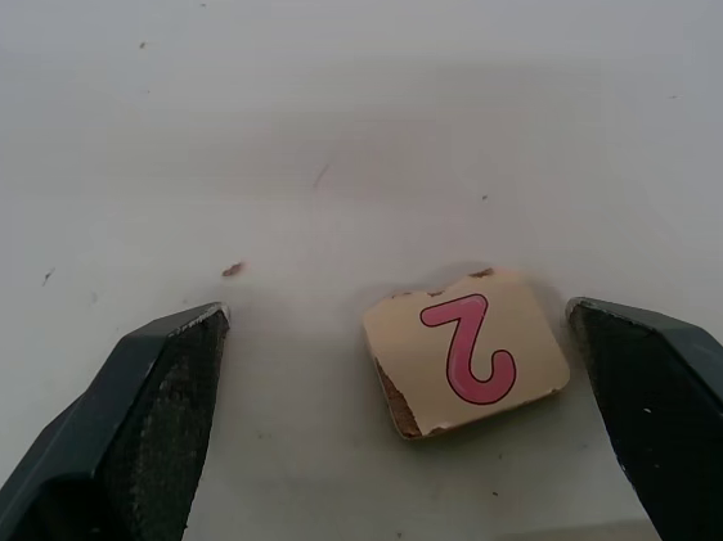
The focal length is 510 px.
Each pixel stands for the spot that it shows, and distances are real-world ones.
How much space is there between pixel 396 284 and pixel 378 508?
0.146 feet

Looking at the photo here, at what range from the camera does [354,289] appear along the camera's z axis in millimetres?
110

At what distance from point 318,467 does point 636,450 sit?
0.054m

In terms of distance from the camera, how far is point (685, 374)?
0.068m

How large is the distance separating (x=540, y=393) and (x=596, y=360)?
12 millimetres

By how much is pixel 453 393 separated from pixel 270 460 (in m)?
0.037

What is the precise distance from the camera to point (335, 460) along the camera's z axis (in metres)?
0.095

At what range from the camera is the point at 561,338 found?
10.5cm

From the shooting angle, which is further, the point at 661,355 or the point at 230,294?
the point at 230,294

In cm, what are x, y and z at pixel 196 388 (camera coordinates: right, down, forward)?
(-2.7, 1.9, 8.2)

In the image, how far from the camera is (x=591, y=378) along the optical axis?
0.324ft

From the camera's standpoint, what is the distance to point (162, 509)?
0.221ft

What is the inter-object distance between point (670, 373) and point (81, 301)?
4.38 inches

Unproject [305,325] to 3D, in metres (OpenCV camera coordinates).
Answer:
(-0.012, 0.012, 0.107)

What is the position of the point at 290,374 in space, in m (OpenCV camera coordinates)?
(-0.014, 0.021, 0.102)

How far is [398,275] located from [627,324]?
46 mm

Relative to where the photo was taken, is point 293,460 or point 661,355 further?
point 293,460

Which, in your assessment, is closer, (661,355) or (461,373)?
(661,355)

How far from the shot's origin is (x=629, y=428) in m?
0.081

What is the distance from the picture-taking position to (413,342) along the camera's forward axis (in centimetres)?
10.3

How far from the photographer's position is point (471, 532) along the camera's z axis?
91mm
